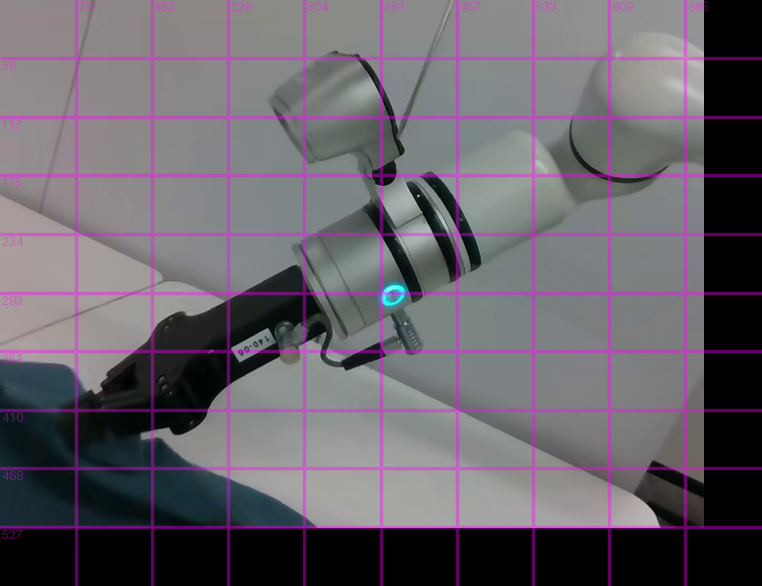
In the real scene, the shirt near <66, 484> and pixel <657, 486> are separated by 232.1 cm, point to point.
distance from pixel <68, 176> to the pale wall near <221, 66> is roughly 23.9 cm
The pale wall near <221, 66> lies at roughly 75.1 cm from the camera.
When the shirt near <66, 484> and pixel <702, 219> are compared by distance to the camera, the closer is the shirt near <66, 484>.
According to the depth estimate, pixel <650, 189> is 67.1 cm from the camera.
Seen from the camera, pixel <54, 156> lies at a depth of 82.1 cm.
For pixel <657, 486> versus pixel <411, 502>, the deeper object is pixel <657, 486>.
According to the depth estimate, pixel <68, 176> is 82.2 cm from the camera.
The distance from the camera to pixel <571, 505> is 63.5 cm.
